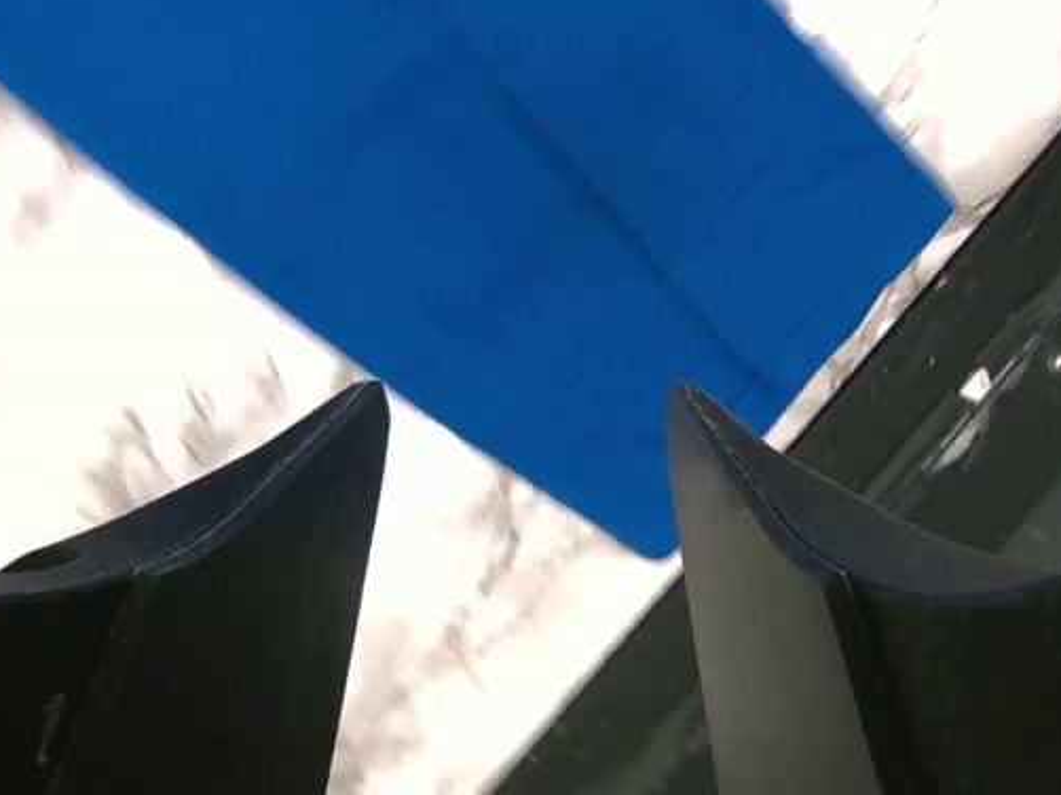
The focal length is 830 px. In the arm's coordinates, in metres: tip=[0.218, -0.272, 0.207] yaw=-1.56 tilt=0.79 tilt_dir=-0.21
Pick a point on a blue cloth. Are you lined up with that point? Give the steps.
Blue cloth: pixel (546, 172)
Spot straight below the gripper: (439, 294)
Error right in the picture ~ 0.043 m
Error up in the picture ~ 0.048 m
Picture right, in the arm's axes = (cos(yaw), sin(yaw)) = (cos(-1.56), sin(-1.56)) = (0.011, -1.000)
Picture up, in the arm's axes = (-sin(yaw), cos(yaw)) = (1.000, 0.011)
Move = error right * picture right + error up * picture up = 0.043 * (0.011, -1.000) + 0.048 * (1.000, 0.011) = (0.048, -0.042) m
Target = tip + move = (0.218, -0.272) + (0.048, -0.042) = (0.266, -0.314) m
Distance to move = sqrt(0.048**2 + (-0.042)**2) = 0.064 m
Lined up (within 0.02 m)? 0.064 >= 0.02, so no
